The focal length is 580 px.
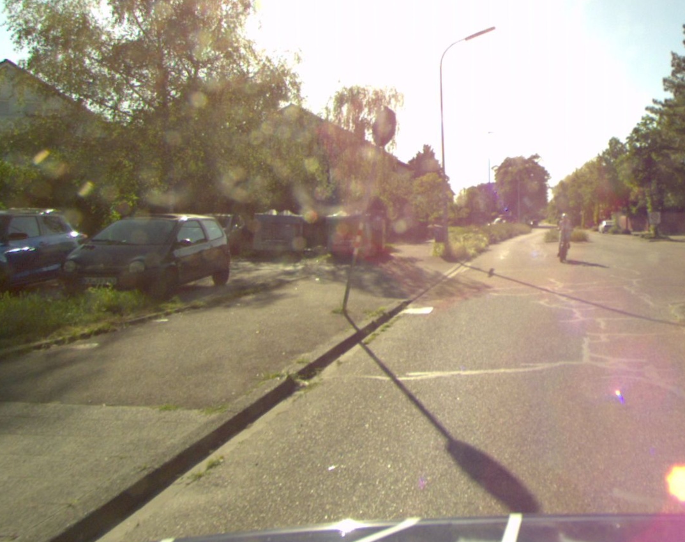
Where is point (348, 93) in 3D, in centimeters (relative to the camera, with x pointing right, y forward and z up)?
(50, 2532, 754)

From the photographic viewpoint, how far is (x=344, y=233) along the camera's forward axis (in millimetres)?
21258

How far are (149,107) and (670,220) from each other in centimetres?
4279

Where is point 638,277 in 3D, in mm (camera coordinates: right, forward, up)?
(8140, 14570, -270)

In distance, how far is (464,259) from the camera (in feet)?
71.7

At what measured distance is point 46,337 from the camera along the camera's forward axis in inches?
318

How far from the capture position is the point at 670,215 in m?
46.7

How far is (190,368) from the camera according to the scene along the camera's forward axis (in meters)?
6.94

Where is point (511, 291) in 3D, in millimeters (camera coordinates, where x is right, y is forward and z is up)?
(3866, 12789, -513)

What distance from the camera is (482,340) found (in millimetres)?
7942

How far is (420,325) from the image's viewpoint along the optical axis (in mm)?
9464

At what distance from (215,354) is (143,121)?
17548 mm

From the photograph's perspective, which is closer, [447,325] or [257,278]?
[447,325]

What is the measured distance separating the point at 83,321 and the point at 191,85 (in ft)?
60.9

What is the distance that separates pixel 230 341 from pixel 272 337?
0.50m

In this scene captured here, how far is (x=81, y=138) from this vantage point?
78.6 feet

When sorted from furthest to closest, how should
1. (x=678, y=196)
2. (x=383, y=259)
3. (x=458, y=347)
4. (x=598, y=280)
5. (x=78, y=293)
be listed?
(x=678, y=196) > (x=383, y=259) > (x=598, y=280) > (x=78, y=293) > (x=458, y=347)

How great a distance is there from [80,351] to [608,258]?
19112 millimetres

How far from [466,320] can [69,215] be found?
69.6 ft

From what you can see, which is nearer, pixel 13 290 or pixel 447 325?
pixel 447 325

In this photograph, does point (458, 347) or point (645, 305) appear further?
point (645, 305)

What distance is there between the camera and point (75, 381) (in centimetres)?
666

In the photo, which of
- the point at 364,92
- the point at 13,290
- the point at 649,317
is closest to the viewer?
the point at 649,317
